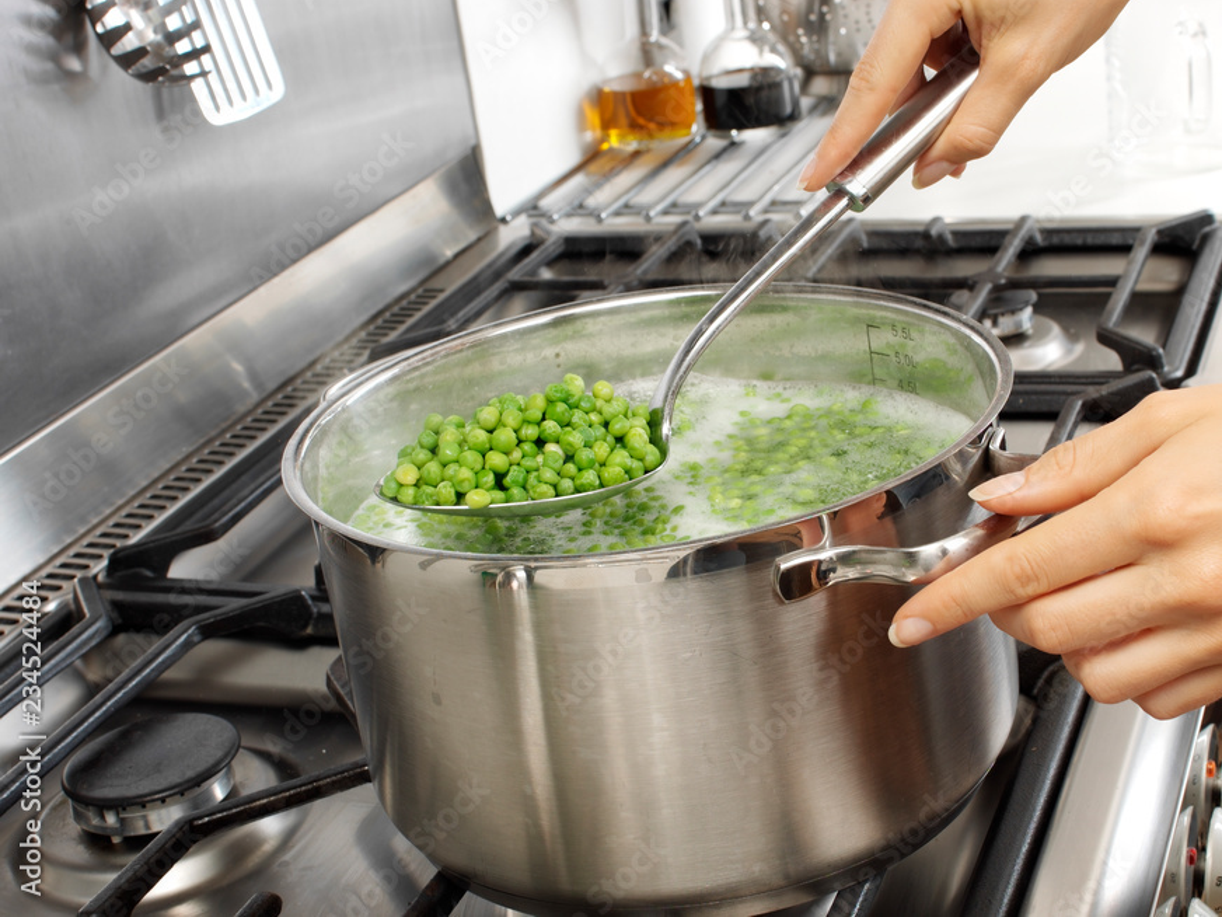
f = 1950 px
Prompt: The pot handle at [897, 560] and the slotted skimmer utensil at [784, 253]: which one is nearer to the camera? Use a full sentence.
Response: Of the pot handle at [897, 560] and the slotted skimmer utensil at [784, 253], nearest the camera position is the pot handle.

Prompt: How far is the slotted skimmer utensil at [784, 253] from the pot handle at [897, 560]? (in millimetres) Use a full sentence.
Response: The pot handle at [897, 560] lies at a distance from the slotted skimmer utensil at [784, 253] of about 215 millimetres.

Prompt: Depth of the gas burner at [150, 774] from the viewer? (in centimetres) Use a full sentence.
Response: Along the camera's viewing axis, the gas burner at [150, 774] is 74.6 centimetres out.

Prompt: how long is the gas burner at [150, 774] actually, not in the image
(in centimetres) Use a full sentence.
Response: The estimate for the length of the gas burner at [150, 774] is 6.8 centimetres.

